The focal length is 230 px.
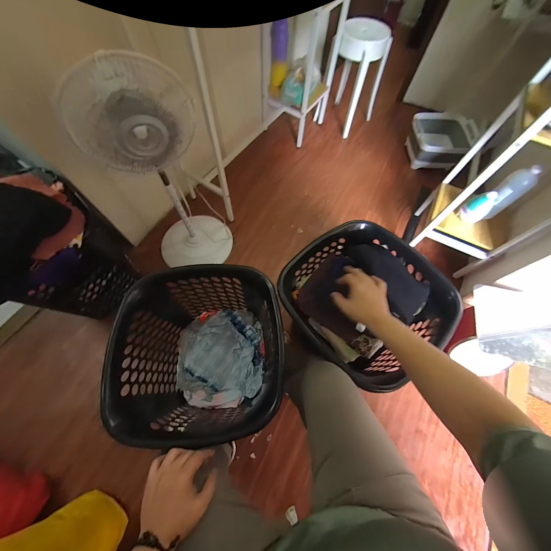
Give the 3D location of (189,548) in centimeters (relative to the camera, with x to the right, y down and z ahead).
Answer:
(-14.3, 45.4, 38.5)

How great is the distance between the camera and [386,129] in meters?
1.625

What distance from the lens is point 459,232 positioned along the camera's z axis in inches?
37.52

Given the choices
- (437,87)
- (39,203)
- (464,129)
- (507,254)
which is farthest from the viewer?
(437,87)

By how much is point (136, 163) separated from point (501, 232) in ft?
4.284

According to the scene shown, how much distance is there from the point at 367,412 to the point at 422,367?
166 millimetres

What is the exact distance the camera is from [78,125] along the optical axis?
0.449 meters

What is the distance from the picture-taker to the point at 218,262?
1.140m

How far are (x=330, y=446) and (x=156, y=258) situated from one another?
37.26 inches

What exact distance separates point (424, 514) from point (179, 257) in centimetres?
111.0

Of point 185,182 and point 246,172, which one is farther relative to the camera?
point 246,172

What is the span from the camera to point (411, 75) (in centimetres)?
162.1

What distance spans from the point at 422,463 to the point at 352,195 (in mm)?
1210

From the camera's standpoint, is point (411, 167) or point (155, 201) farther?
point (411, 167)

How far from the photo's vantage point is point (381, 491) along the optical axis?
1.282ft

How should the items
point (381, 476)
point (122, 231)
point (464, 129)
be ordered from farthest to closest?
point (464, 129) > point (122, 231) > point (381, 476)

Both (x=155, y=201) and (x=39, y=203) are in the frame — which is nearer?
(x=39, y=203)

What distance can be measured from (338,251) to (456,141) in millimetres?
1358

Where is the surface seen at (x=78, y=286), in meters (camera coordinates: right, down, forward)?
(-0.650, 0.038, 0.765)

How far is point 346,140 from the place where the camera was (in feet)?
5.045

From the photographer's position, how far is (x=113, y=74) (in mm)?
503

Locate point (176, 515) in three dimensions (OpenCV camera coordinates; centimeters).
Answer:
(-15.2, 36.9, 35.6)

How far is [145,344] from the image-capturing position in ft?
2.112
